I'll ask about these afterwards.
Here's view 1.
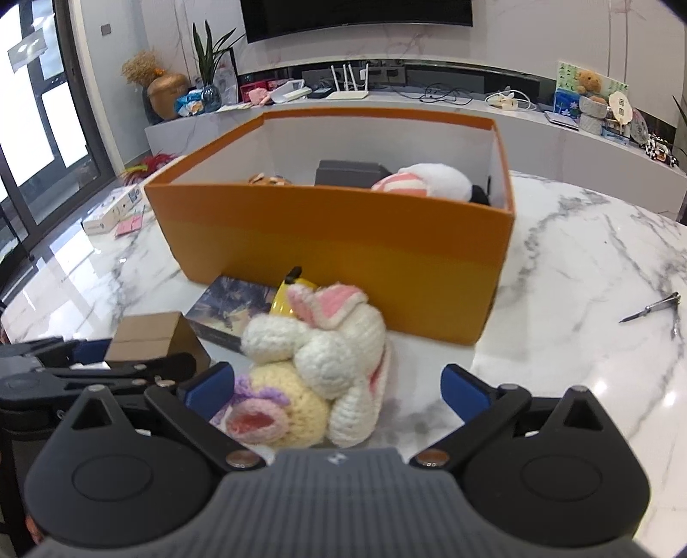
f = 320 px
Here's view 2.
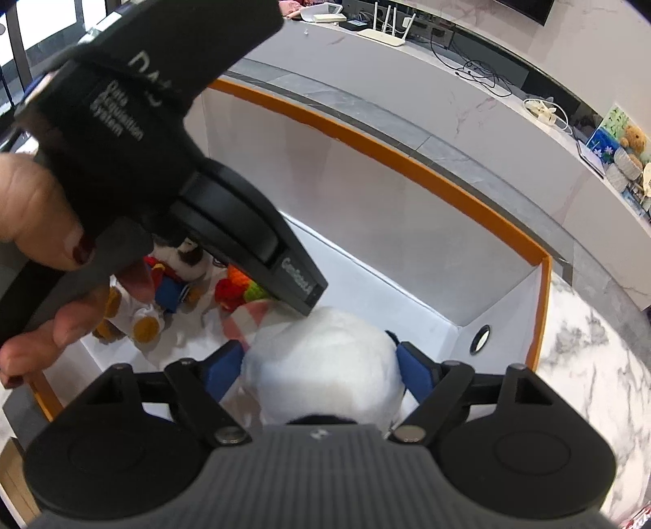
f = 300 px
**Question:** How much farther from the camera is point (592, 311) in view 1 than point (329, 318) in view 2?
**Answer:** 12.2 cm

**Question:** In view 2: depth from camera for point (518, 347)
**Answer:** 14.2 cm

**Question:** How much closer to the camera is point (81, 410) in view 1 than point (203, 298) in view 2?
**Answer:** 16.1 cm

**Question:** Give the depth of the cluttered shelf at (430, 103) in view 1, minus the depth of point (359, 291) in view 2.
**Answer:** 99.1 cm

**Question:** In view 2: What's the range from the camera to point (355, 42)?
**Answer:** 104.5 cm

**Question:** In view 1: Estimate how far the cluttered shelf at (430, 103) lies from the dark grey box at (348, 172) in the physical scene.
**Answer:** 123.7 cm

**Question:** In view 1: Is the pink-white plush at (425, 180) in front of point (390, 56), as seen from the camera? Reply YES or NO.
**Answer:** YES

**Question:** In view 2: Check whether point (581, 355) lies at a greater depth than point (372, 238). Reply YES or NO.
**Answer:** YES

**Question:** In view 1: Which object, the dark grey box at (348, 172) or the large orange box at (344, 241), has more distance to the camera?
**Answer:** The dark grey box

